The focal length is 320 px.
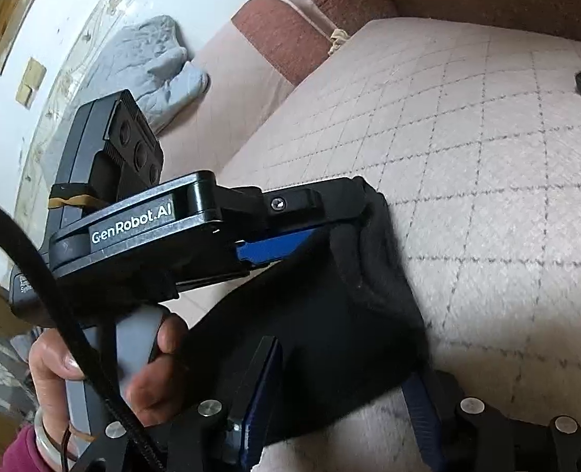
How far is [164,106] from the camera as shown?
0.59m

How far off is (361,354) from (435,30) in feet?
1.03

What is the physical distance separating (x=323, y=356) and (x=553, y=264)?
9.5 cm

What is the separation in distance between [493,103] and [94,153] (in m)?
0.21

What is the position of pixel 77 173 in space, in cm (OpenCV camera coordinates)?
(-10.9, -3.3, 13.6)

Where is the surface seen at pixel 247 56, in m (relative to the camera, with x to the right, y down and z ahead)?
(-0.095, -0.351, 0.562)

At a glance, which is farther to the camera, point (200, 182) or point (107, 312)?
point (107, 312)

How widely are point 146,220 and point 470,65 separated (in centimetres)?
21.6

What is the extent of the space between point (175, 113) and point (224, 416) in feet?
2.19

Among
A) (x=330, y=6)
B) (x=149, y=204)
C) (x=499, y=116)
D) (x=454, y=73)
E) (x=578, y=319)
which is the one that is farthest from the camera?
(x=330, y=6)

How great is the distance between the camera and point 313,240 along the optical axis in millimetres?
162

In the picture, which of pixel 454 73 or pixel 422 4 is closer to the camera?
pixel 454 73

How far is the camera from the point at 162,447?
65 mm

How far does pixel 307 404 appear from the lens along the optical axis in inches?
4.73

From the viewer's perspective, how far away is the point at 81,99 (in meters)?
0.71

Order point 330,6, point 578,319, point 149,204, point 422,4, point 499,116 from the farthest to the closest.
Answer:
point 330,6, point 422,4, point 499,116, point 149,204, point 578,319

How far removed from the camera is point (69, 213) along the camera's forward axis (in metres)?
0.12

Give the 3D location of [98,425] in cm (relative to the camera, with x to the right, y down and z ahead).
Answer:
(-10.1, 9.0, 12.0)

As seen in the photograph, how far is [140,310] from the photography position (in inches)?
5.90

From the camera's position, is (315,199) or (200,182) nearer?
(200,182)

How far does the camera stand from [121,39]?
0.65 m

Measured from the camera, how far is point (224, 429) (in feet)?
0.24

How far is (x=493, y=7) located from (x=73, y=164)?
1.137ft
